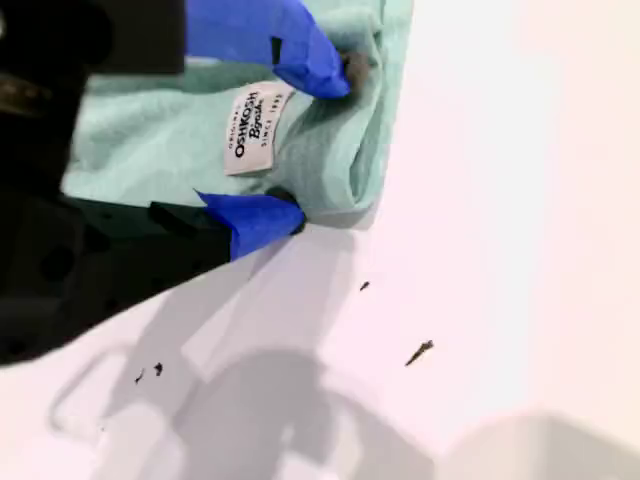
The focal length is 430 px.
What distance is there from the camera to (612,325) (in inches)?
3.45

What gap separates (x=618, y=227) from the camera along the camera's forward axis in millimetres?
93

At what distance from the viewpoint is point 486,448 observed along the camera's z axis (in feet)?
0.295

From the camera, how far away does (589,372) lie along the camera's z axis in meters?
0.087

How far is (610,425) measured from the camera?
83 millimetres

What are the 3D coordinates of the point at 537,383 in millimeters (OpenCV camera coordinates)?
(40, 34, 90)

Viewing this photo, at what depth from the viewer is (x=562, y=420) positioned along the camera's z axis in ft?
0.282

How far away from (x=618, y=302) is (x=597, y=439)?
0.094 ft

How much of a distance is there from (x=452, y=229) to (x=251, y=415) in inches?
2.95

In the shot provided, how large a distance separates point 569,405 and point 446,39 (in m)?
0.106

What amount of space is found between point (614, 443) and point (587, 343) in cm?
1.9

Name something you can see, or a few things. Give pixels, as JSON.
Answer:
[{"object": "label", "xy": [251, 131]}]

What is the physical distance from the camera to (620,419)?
0.082 m

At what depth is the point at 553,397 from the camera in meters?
0.088

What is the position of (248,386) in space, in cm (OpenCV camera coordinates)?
(-2.5, 4.6, 11.8)
